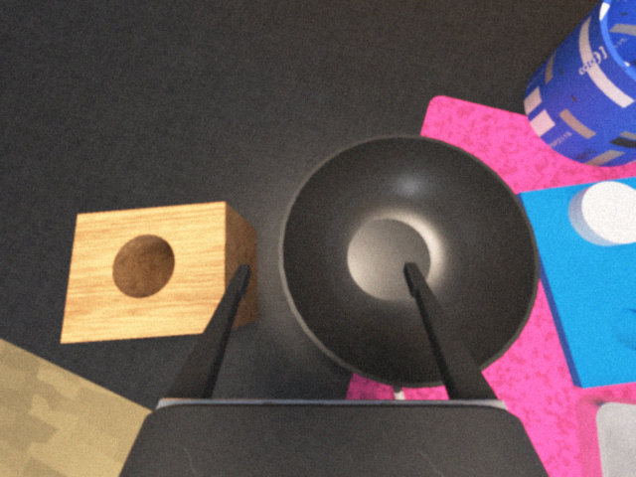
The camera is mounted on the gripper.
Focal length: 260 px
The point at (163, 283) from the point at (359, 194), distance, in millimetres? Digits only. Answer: 176
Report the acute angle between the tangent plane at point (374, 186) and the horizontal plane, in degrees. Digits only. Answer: 44
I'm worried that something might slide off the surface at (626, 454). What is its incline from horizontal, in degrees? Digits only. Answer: 0
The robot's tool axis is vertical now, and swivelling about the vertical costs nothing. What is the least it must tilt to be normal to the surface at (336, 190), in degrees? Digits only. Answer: 53
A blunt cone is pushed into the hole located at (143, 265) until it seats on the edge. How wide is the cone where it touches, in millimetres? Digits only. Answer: 40
